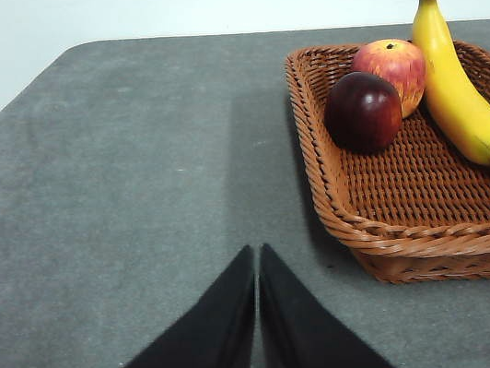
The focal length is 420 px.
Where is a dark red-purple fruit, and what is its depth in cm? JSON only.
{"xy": [364, 110], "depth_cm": 32.9}
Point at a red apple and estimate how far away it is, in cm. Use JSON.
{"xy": [394, 59], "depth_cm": 36.8}
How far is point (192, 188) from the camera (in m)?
0.348
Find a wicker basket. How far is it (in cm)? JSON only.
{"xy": [419, 213], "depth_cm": 29.5}
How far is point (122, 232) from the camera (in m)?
0.306
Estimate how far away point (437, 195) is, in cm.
30.9
